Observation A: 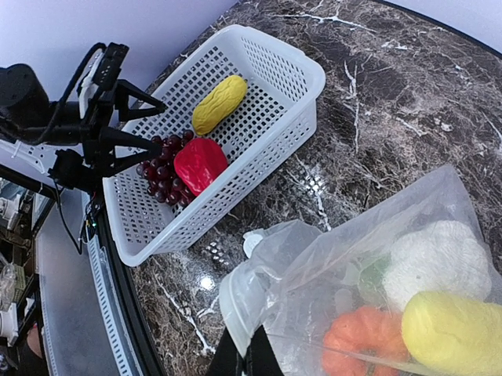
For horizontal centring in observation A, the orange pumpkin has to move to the left.
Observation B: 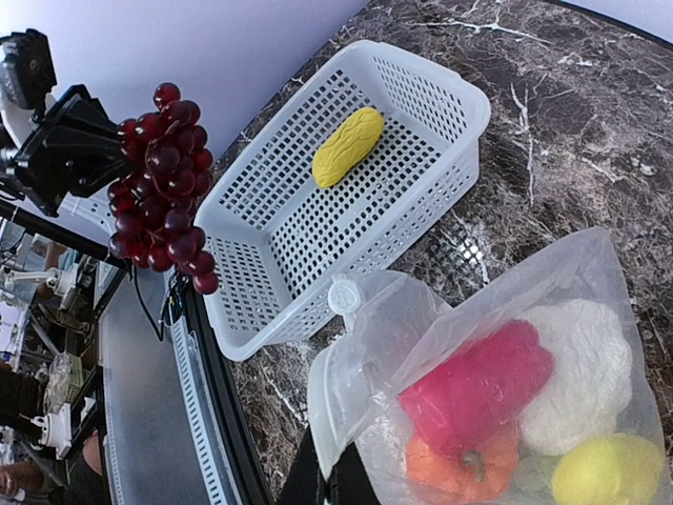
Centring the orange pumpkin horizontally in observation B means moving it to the left.
